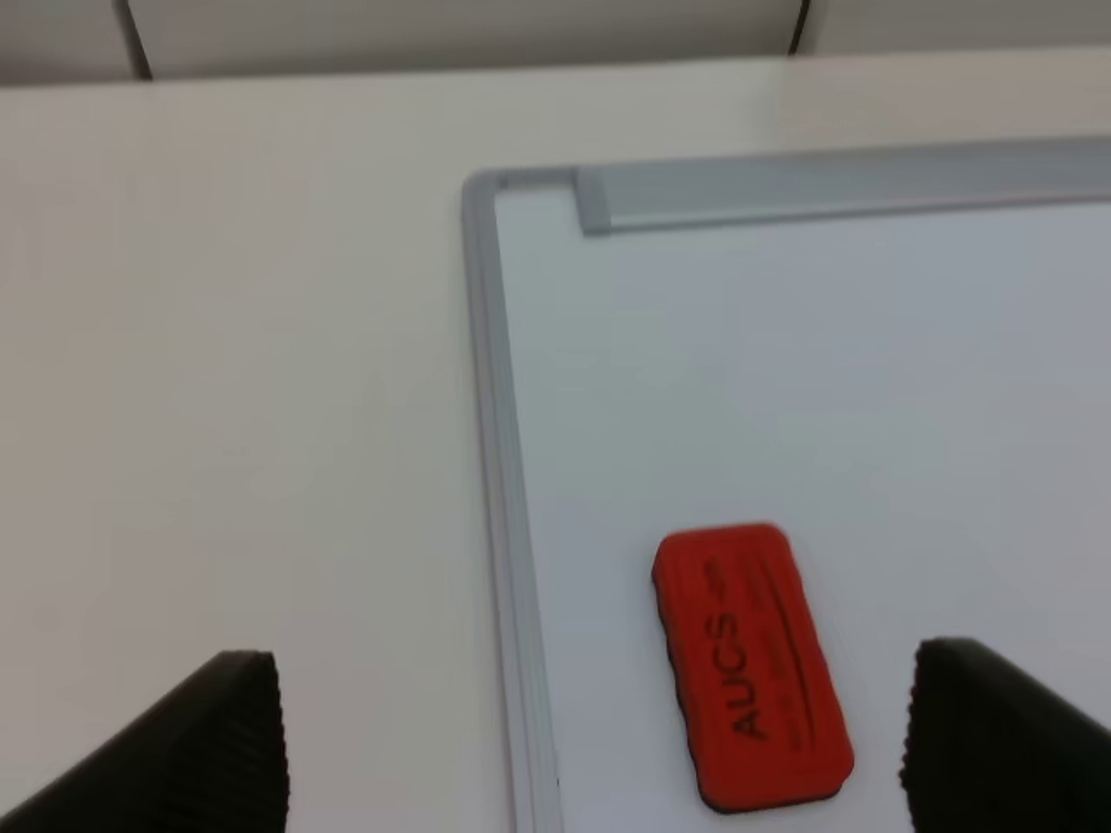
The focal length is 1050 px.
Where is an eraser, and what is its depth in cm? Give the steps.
Pixel: (750, 667)
Endpoints: (675, 682), (819, 650)
Size in pixels = √((819 - 675)² + (682 - 650)²) = 148 px
Actual size ≈ 5.8 cm
Distance from the camera = focal length × actual size / size in pixels = 1050 × 5.8 / 148 = 41.1 cm
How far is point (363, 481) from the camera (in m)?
0.473
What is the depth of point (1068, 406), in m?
0.511
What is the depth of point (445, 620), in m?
0.439
